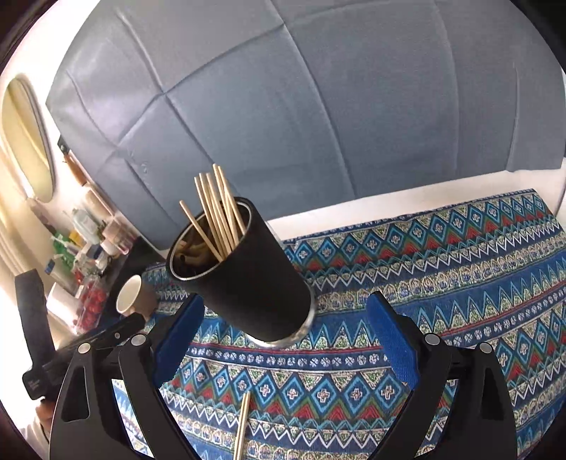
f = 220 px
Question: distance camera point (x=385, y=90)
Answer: ~215 mm

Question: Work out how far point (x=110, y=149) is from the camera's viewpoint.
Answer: ~332 mm

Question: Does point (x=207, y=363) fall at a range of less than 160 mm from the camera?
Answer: no

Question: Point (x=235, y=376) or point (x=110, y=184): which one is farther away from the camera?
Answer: point (x=110, y=184)

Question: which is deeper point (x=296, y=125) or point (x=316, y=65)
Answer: point (x=296, y=125)

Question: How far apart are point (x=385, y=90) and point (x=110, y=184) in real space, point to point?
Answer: ~605 mm

